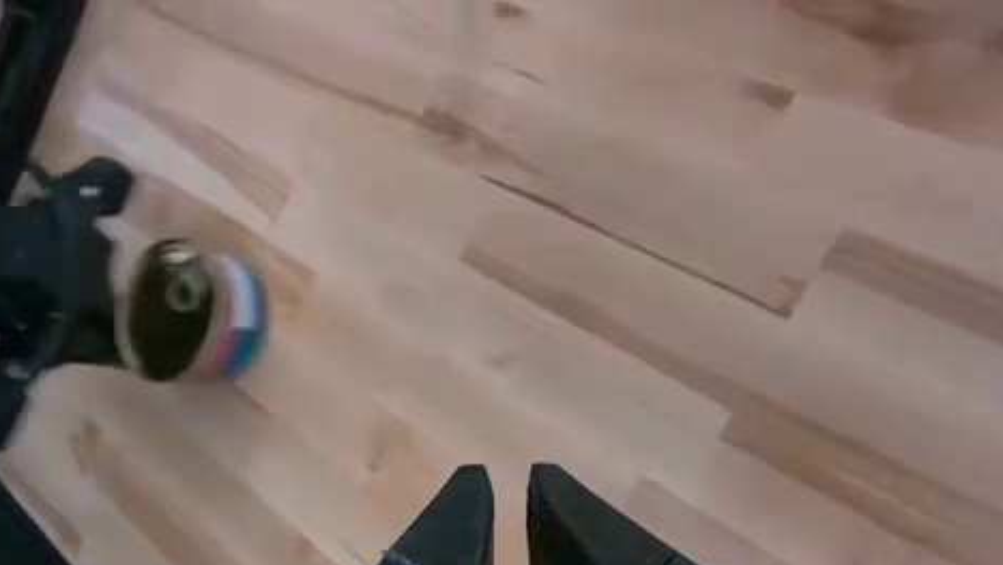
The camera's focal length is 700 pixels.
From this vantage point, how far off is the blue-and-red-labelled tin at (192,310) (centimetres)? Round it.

~41 cm

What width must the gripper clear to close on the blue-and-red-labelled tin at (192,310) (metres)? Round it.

~0.08 m

